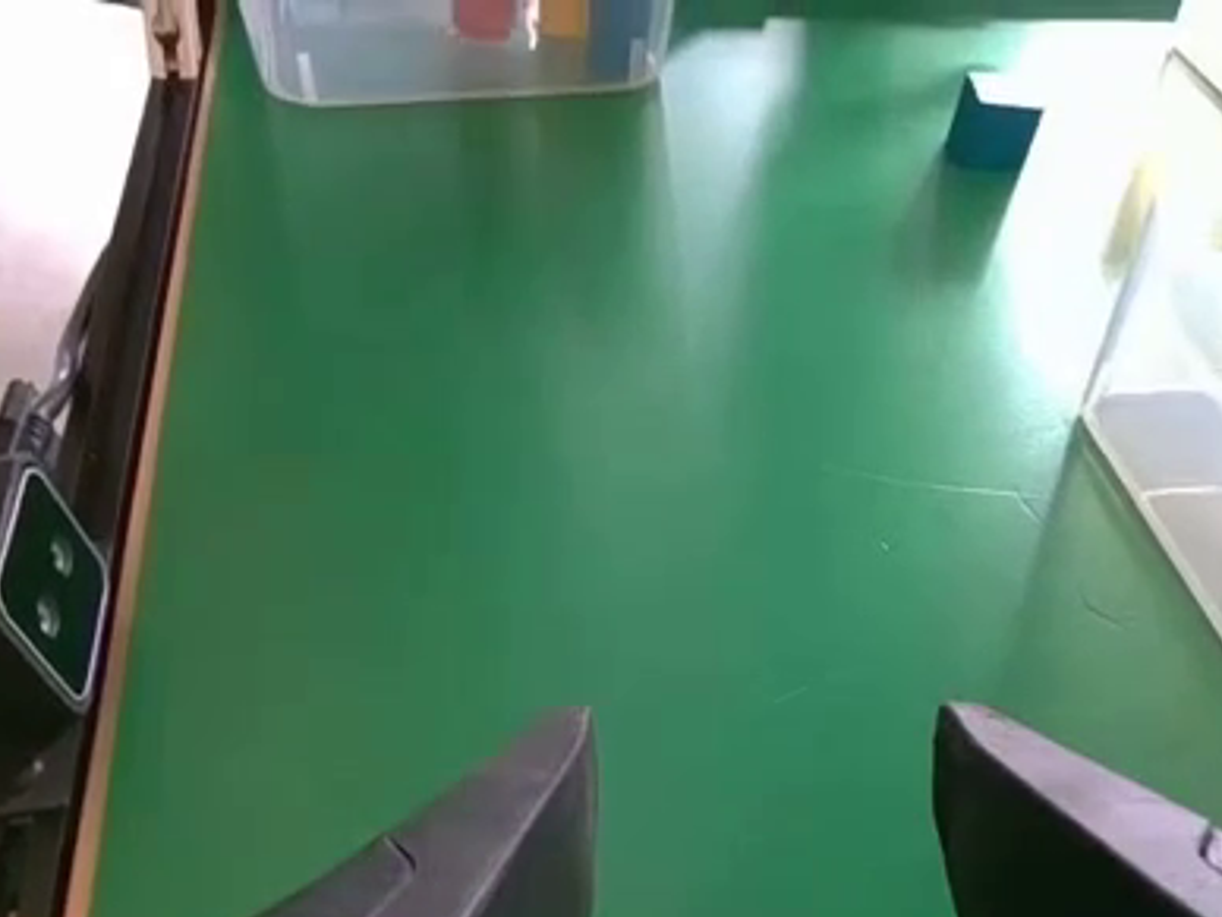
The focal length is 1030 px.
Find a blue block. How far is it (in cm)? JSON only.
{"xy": [993, 127], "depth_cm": 44.4}
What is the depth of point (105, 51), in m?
2.14
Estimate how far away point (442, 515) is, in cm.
29.6
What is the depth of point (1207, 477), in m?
0.29
